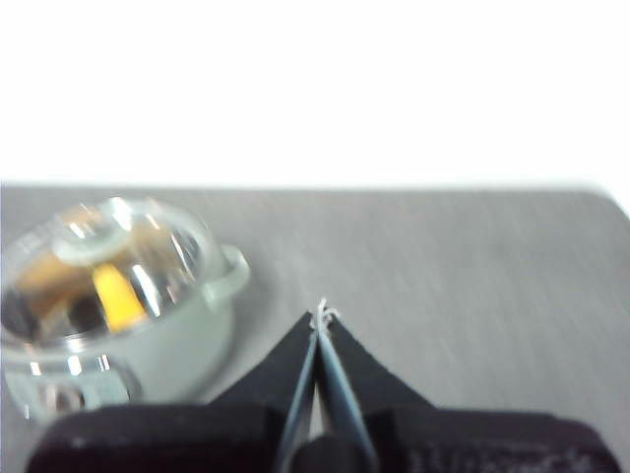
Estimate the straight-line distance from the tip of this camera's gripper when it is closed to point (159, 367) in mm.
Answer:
346

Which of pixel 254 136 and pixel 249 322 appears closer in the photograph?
pixel 249 322

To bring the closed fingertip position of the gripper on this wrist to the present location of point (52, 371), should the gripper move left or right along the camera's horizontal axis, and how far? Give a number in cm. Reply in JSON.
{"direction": "left", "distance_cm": 23.4}

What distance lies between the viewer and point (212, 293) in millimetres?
451

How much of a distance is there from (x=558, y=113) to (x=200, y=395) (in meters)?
0.709

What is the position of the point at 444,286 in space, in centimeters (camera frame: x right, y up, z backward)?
(16.8, -7.1, -61.6)

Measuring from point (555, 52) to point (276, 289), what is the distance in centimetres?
56.9

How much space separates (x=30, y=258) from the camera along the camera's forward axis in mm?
488

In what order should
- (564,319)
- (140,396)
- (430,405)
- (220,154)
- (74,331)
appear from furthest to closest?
1. (220,154)
2. (564,319)
3. (74,331)
4. (140,396)
5. (430,405)

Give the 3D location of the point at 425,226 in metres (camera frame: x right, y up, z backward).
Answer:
(0.171, 0.015, -0.737)

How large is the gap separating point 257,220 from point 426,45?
398 millimetres

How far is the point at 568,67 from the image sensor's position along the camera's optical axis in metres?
0.711

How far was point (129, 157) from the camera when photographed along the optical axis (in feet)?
2.889

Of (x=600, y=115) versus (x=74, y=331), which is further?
(x=600, y=115)

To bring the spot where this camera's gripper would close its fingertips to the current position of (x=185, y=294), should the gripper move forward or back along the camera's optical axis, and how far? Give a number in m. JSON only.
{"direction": "forward", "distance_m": 0.291}

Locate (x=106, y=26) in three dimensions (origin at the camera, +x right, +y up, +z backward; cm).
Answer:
(-35.6, 34.4, -73.5)

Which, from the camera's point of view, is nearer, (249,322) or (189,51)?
(249,322)

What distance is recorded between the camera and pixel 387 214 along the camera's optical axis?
30.49 inches

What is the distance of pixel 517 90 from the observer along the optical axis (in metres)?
0.740

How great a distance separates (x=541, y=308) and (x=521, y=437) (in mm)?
581

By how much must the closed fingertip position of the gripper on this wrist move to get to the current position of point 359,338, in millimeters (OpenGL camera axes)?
(45, -101, -412)

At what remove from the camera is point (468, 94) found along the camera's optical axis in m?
0.750

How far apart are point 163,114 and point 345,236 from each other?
16.12 inches

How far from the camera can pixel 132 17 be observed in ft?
2.376

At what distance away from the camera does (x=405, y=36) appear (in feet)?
2.317

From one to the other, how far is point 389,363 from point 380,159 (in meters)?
0.436

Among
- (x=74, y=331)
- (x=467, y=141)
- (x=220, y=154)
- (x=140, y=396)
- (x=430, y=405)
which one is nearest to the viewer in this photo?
(x=430, y=405)
